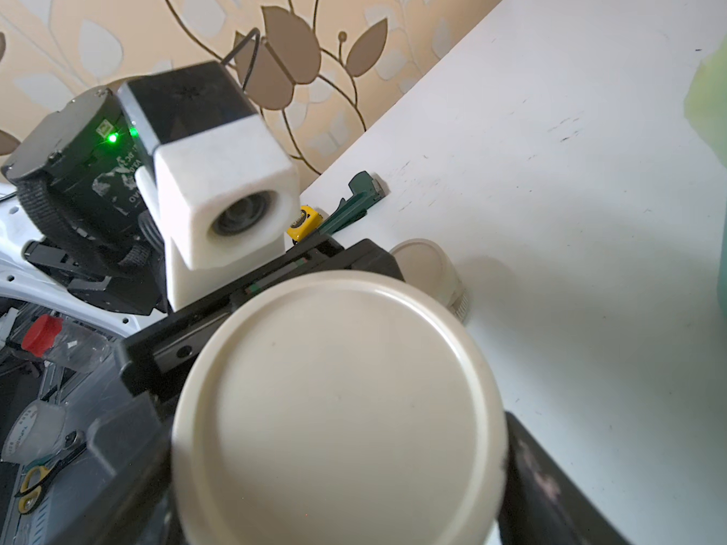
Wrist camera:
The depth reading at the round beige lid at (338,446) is 8.3 cm.
